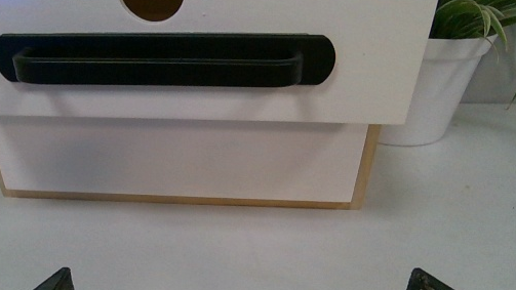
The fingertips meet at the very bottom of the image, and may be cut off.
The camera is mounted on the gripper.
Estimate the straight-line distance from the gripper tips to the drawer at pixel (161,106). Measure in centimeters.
18.8 cm

